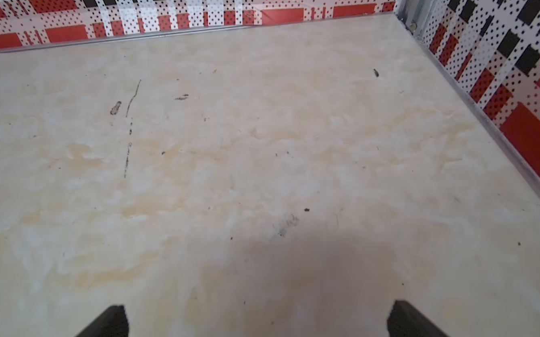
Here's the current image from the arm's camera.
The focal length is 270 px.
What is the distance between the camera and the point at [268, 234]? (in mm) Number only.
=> 210
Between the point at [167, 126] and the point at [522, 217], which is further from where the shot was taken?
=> point at [167, 126]
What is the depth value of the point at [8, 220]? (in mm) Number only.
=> 218
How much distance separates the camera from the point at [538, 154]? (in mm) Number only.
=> 292
